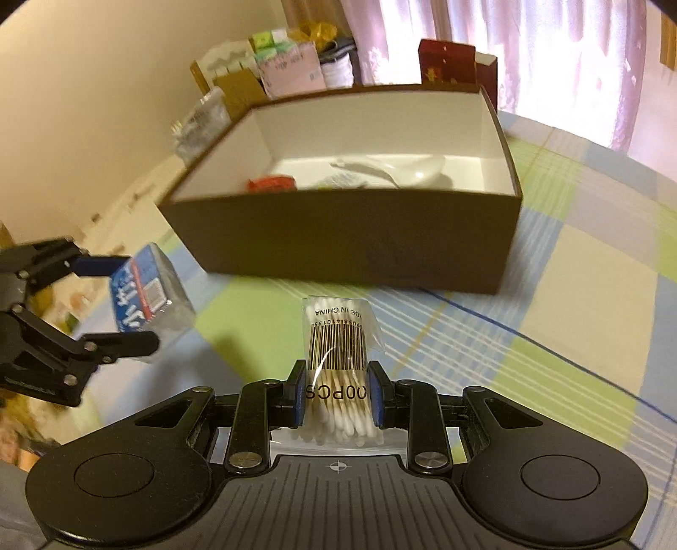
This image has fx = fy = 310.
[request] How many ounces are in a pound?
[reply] 16 ounces
[request] Give the 3D distance separating the checked tablecloth at 571,296 and the brown box at 360,245. Roughly is fine.
[reply] approx. 22 cm
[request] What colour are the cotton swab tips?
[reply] White
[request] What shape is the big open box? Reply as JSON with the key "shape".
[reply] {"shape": "rectangular"}
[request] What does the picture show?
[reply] A black gripper holds a clear bag of cotton swabs in front of an open box on a table, while another gripper at the left holds a blue and white package.
[request] Distance from the point at 533,223 to the spot at 143,291? Roughly is fine.
[reply] approx. 40 cm
